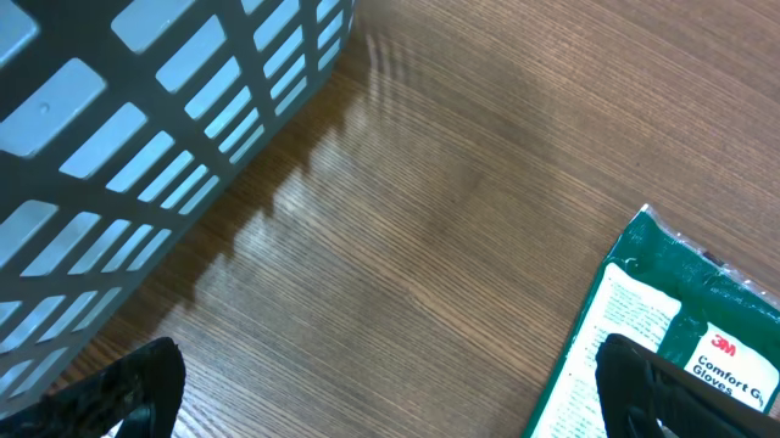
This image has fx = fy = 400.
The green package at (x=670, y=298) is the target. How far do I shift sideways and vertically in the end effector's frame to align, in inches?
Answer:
7.2 to the right, then 3.4 down
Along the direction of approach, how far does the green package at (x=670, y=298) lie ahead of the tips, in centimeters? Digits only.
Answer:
13.7
